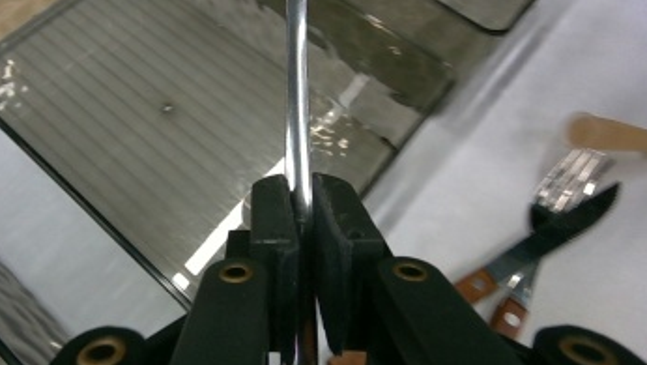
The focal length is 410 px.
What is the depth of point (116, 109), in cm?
25.7
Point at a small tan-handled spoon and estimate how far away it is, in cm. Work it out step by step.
Pixel: (597, 133)
Edge pixels: (613, 149), (616, 120)
Apparent size = √((616 - 613)² + (149 - 120)²) = 29 px
True size ≈ 1.7 cm
Distance = focal length · true size / apparent size = 410 · 1.7 / 29 = 24.0 cm
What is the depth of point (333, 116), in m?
0.259
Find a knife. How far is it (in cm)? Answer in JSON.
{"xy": [563, 227], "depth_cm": 22.7}
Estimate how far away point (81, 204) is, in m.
0.232
